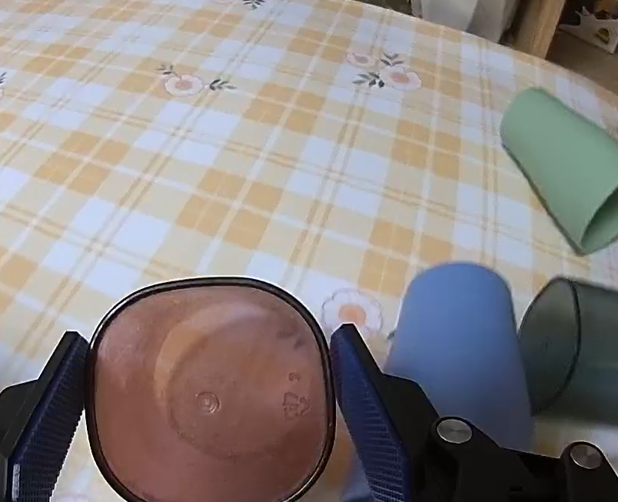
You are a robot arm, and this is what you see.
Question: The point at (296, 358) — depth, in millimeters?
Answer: ~111 mm.

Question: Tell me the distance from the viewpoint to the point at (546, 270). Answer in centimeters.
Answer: ~27.3 cm.

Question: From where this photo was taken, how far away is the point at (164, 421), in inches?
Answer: ~3.9 in.

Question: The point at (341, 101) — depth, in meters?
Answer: ~0.346 m.

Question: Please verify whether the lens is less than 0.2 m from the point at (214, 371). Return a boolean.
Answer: True

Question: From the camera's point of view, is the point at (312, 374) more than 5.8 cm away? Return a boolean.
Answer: True

